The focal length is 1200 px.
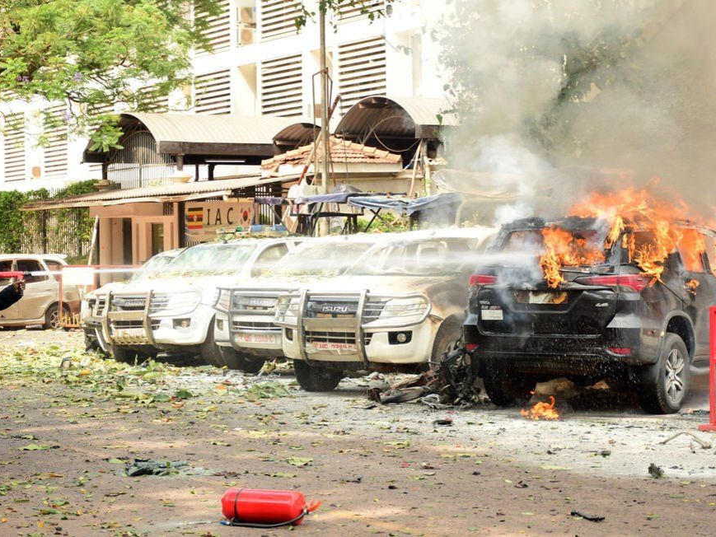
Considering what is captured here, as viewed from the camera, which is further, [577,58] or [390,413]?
[577,58]

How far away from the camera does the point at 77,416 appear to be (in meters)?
11.7

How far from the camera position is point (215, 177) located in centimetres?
3279

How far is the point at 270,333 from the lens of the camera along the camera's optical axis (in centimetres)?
1422

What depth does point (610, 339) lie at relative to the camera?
1042 centimetres

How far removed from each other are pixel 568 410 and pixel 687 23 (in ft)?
17.4

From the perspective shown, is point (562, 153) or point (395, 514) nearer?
point (395, 514)

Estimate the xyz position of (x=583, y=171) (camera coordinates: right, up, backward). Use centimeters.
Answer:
(249, 107, -1327)

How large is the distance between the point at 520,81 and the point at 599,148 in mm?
1309

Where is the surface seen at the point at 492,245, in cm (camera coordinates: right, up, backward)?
(129, 23, -1156)

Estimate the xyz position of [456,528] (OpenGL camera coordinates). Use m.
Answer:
(0.54, -1.43, -6.58)

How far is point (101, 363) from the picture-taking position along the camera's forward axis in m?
17.3

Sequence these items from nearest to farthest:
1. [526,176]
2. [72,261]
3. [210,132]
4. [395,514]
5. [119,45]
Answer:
1. [395,514]
2. [526,176]
3. [119,45]
4. [210,132]
5. [72,261]

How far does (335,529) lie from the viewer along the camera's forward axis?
21.7 ft

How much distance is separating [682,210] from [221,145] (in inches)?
698

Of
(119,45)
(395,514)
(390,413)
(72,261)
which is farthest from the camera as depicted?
(72,261)

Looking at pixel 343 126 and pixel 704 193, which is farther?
pixel 343 126

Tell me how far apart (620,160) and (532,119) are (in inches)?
51.4

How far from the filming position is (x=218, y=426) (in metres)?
10.9

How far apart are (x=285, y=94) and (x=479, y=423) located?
23.5 metres

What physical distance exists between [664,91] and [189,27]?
1169 cm

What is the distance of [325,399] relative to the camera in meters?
12.9

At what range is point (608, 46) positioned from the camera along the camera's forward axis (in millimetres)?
14519
